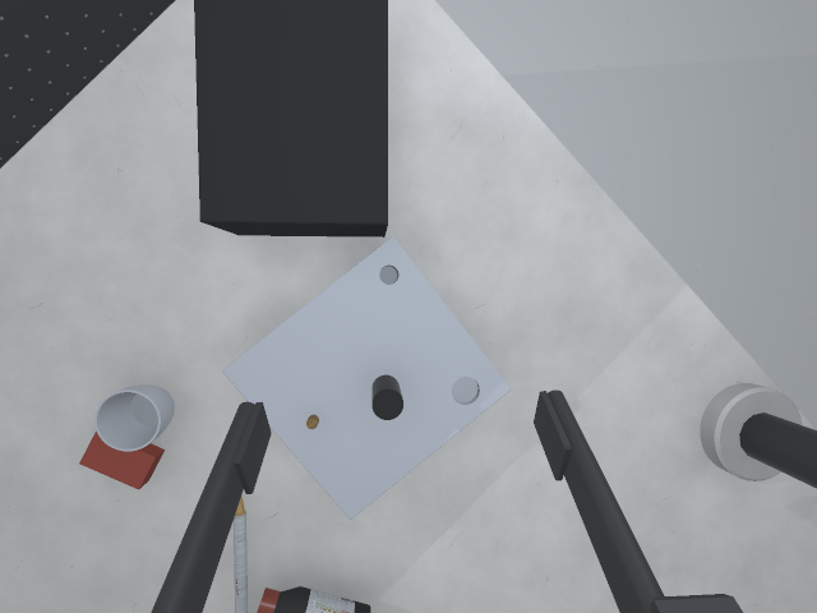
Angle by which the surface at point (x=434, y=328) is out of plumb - 90 degrees
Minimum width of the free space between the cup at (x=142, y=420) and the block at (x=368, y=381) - 6 centimeters
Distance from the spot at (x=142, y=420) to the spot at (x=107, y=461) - 4 centimeters
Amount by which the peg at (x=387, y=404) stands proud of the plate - 4 centimeters
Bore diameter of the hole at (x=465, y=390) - 2 centimeters
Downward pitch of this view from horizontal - 84 degrees
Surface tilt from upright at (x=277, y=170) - 90 degrees
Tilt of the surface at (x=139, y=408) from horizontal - 0 degrees
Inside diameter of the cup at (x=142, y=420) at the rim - 4 centimeters
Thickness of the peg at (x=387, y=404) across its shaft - 2 centimeters
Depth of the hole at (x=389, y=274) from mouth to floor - 2 centimeters
